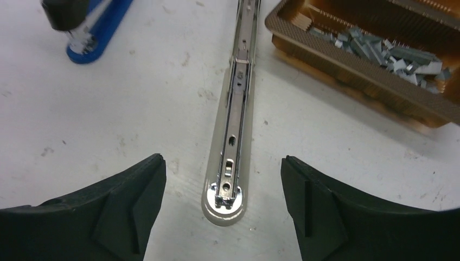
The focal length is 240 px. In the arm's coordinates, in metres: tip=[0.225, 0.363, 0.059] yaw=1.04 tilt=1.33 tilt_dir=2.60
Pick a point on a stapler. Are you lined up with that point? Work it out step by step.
Stapler: pixel (88, 19)
Going straight down, the gripper lands at: (222, 174)
Gap right in the image ≈ -0.137 m
Gap up in the image ≈ 0.154 m
Image right, in the arm's axes = (cos(yaw), sin(yaw)) = (cos(1.04), sin(1.04)) = (0.506, 0.862)
Image up, in the arm's axes = (-sin(yaw), cos(yaw)) = (-0.862, 0.506)
Move = gap right × image right + gap up × image up = -0.137 × (0.506, 0.862) + 0.154 × (-0.862, 0.506) = (-0.202, -0.040) m
New position = tip + move = (0.225, 0.363) + (-0.202, -0.040) = (0.023, 0.323) m
Distance to move = √((-0.202)² + (-0.040)²) = 0.206 m
Lined up (within 0.02 m)? 0.206 ≥ 0.02, so no
